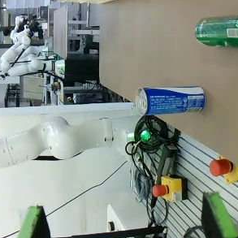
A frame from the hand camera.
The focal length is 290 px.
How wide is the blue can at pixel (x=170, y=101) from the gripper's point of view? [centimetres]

4.9 centimetres

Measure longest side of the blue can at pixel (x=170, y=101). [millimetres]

138 millimetres

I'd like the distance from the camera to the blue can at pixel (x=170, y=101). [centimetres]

54.4 centimetres

